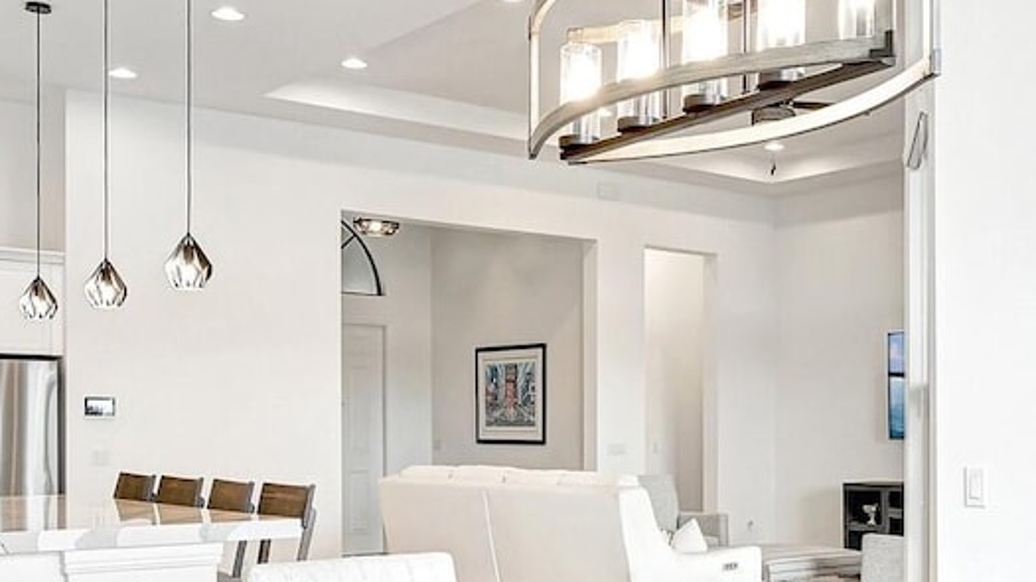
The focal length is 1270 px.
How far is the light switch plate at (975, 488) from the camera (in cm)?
354.9
